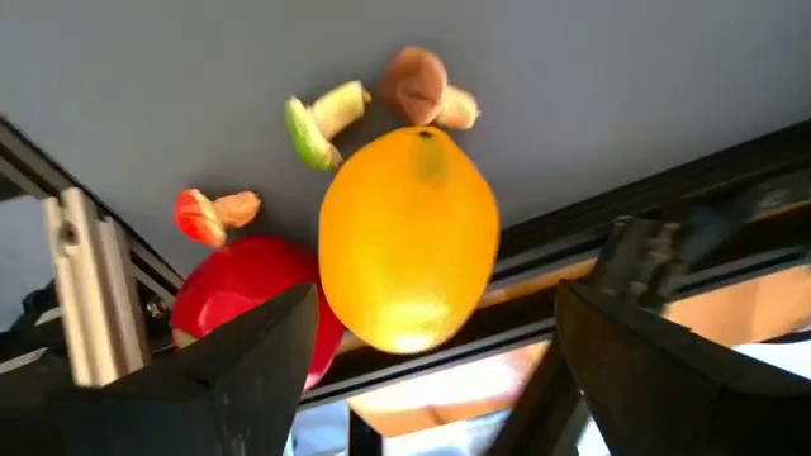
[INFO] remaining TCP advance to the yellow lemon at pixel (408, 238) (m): 0.007
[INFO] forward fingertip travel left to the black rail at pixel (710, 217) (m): 0.047
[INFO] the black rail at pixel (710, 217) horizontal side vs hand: right
